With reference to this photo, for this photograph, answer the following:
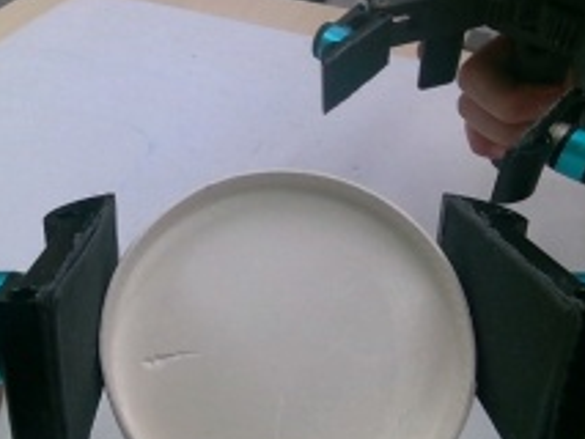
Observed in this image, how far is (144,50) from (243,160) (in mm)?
174

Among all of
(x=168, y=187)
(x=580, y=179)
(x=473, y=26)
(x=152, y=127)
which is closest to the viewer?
(x=580, y=179)

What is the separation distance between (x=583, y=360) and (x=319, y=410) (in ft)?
0.11

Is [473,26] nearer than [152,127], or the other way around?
[473,26]

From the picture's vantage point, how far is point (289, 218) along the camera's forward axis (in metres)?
0.09

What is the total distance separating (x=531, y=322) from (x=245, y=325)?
3.8 centimetres

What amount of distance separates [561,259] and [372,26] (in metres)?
0.20

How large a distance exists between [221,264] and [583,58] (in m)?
0.18

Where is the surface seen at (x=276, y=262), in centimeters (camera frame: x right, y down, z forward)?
(-0.3, 0.6, 9.1)

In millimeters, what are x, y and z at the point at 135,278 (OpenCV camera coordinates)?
(-24, 9, 87)

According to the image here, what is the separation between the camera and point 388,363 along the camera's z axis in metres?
0.09

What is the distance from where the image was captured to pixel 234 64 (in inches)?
19.66

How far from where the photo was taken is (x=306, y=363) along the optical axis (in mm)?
86

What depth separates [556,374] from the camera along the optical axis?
7.7cm

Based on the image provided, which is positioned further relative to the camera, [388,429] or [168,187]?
[168,187]

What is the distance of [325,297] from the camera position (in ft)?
0.29

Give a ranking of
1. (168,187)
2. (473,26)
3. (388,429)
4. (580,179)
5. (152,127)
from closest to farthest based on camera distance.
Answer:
(388,429)
(580,179)
(473,26)
(168,187)
(152,127)

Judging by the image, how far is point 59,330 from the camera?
7.2 cm

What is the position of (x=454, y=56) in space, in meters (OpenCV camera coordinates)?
(0.070, -0.071, 0.271)

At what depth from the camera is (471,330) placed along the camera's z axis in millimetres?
90

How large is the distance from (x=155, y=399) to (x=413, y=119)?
408 millimetres

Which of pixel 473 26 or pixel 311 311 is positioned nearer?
pixel 311 311

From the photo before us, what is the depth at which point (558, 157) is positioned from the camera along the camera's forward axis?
0.19 m
